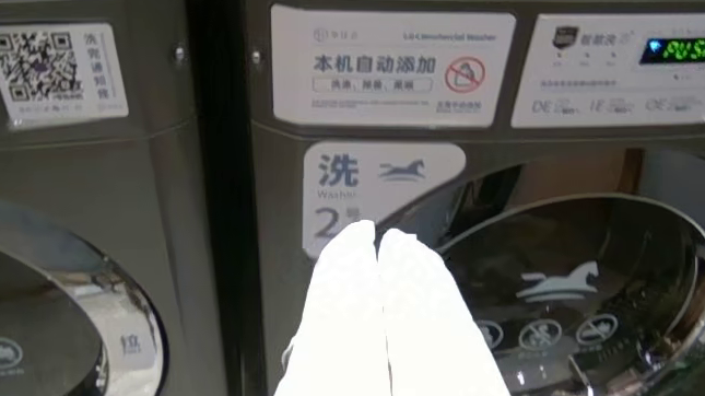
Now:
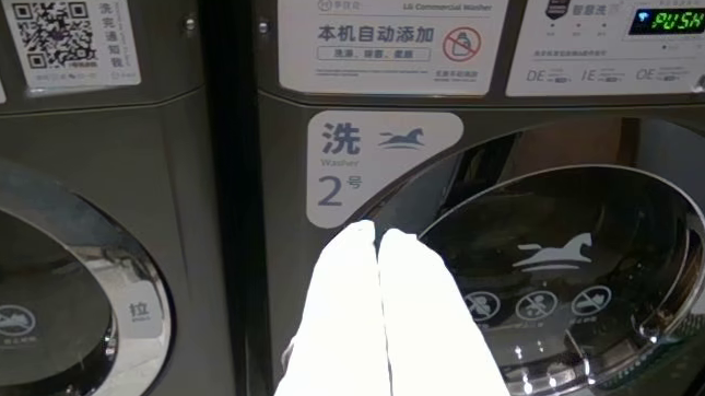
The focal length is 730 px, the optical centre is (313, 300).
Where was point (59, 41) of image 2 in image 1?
[42, 72]
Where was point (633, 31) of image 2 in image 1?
[644, 60]
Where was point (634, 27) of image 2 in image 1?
[645, 57]
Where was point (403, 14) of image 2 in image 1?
[404, 44]
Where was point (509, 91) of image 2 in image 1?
[514, 122]
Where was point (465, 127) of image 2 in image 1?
[467, 158]
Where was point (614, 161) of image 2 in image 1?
[620, 191]
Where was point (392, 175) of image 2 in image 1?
[392, 207]
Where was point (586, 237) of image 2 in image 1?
[592, 266]
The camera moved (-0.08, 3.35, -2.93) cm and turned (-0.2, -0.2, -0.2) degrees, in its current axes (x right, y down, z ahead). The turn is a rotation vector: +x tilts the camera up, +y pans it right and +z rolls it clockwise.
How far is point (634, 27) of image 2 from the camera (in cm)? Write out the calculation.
In image 1: (645, 57)
Lens distortion: small
Without the rotation = (645, 57) rotated by (0.2, 0.2, 0.2) degrees = (649, 55)
Shift in y = 55 - 27 = 28 px
Pixels from centre = 55 - 300 = -245 px
Depth = (focal length * move down - pixels from centre * move ahead) / shift = (730 * 3.35 - (-245) * (-2.93)) / 28 = (2445.5 - 717.85) / 28 = 1727.65 / 28 = 61.7 cm
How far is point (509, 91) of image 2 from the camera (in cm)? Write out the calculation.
In image 1: (514, 122)
Lens distortion: small
Without the rotation = (514, 122) rotated by (0.2, 0.2, 0.2) degrees = (518, 120)
Shift in y = 120 - 91 = 29 px
Pixels from centre = 120 - 300 = -180 px
Depth = (focal length * move down - pixels from centre * move ahead) / shift = (730 * 3.35 - (-180) * (-2.93)) / 29 = (2445.5 - 527.4) / 29 = 1918.1 / 29 = 66.1 cm
